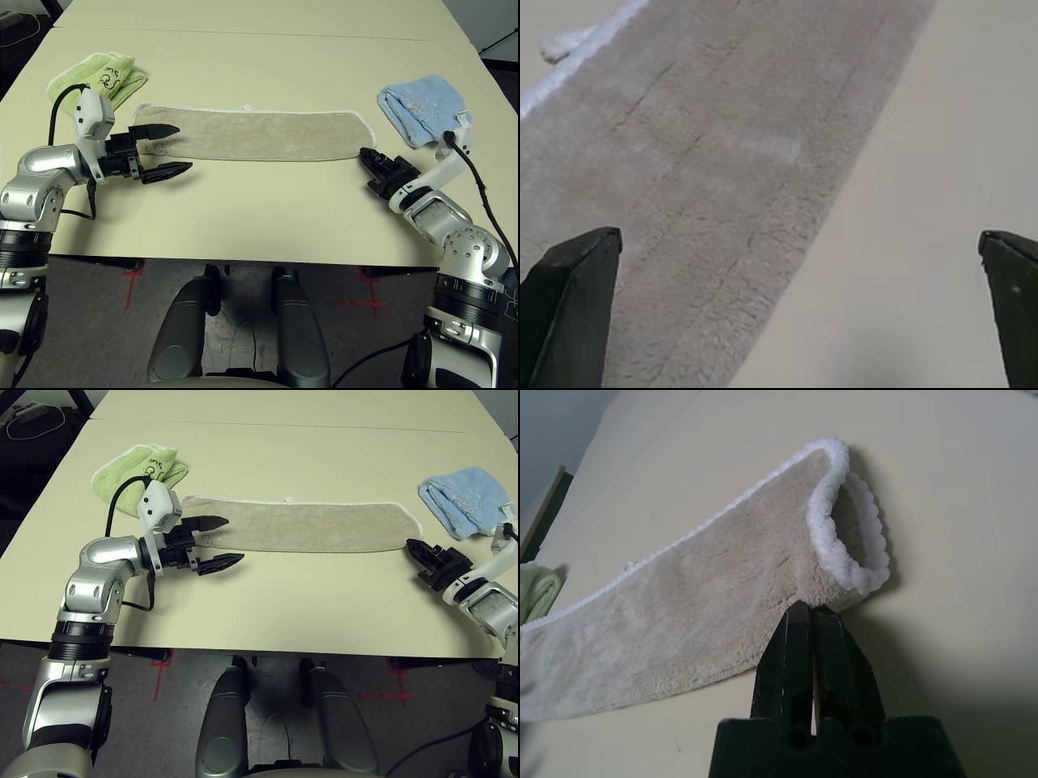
**Question:** Measured from the camera, is the strip at (757, 117) farther than the spot at (939, 321)?
**Answer:** yes

**Question:** Measured from the camera, is the spot at (948, 110) farther than the spot at (776, 272)?
**Answer:** yes

**Question:** Measured from the camera, is the spot at (893, 356) farther than the spot at (905, 10)?
**Answer:** no

**Question:** Measured from the camera, is the spot at (927, 9) farther than the spot at (763, 260)?
**Answer:** yes

**Question:** Tell me the distance between the strip at (757, 117) and the spot at (905, 10). (Unit: cm) Use a full sentence.
**Answer:** A straight line from the strip at (757, 117) to the spot at (905, 10) would be 10.4 centimeters long.

